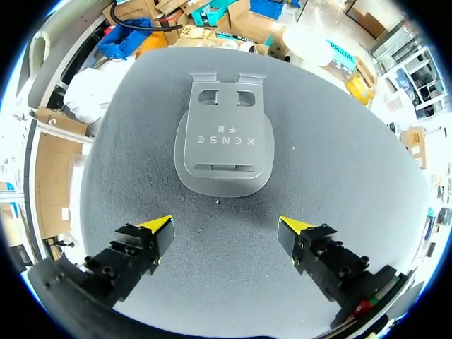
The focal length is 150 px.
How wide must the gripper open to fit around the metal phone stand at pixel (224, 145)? Something like 8.4 cm.
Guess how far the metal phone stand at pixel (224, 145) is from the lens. Roughly 10.4 cm.
